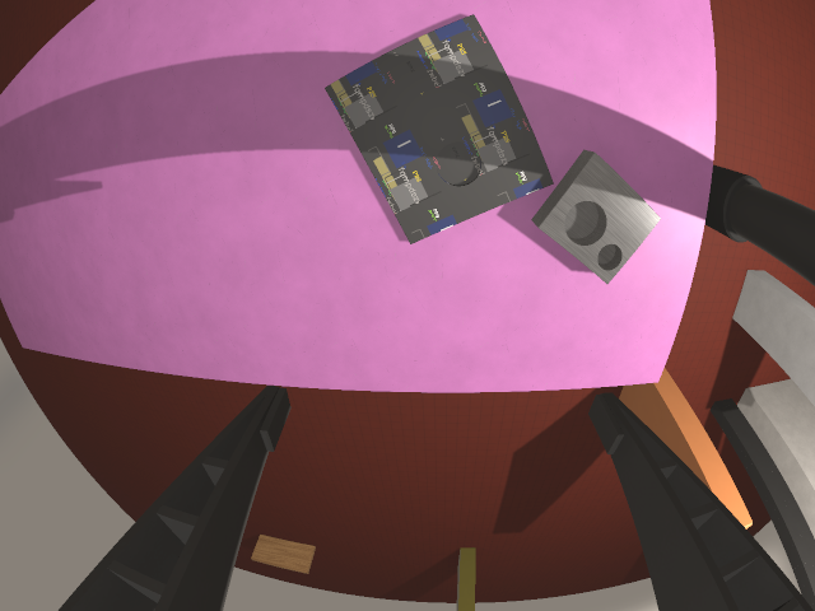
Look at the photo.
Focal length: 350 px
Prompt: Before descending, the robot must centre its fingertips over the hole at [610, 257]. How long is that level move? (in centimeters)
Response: 18.9

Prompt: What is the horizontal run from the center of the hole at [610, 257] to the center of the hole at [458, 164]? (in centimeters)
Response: 18.9

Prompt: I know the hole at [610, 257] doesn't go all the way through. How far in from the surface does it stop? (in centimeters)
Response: 1.8

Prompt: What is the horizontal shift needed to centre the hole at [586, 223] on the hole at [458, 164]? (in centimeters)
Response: 14.2

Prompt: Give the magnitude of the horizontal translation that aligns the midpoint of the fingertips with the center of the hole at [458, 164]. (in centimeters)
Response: 3.2

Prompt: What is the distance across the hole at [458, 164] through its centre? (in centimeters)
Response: 4.6

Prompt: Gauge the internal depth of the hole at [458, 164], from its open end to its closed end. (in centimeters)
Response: 0.6

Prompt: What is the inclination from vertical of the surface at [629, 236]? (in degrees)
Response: 90

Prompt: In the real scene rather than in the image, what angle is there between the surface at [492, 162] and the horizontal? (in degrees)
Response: 0

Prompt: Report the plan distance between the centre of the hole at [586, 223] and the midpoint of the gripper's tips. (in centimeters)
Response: 14.6

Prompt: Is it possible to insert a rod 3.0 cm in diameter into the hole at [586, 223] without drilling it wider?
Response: Yes

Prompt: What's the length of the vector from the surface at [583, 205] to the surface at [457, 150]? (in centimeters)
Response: 14.7

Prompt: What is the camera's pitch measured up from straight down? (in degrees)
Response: 29

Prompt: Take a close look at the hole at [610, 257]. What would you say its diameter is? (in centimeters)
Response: 3.1

